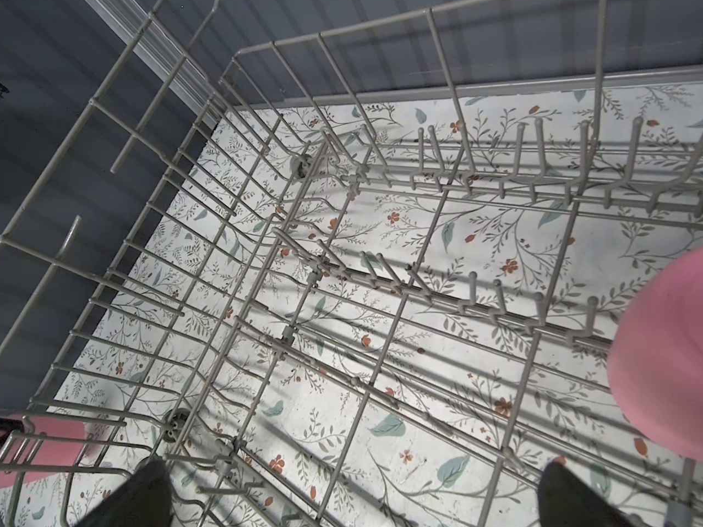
1. Does the spot at pixel (478, 437) or the spot at pixel (554, 222) sit farther from the camera?
spot at pixel (554, 222)
2. Give the depth of the spot at pixel (322, 505) relative to the camera. I need it in cm. Number only.
31.4
3. So how far away from us is the spot at pixel (591, 208) in this picture? I need it in cm. Number only.
31.8
